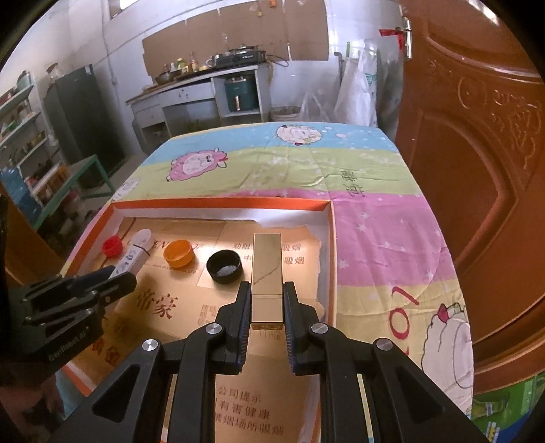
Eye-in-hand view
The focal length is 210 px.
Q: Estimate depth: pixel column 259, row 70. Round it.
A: about 110 cm
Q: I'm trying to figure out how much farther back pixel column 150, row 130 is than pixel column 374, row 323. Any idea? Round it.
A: about 143 cm
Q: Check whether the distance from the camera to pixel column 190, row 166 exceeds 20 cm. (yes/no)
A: yes
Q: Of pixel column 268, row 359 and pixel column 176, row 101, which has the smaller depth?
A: pixel column 268, row 359
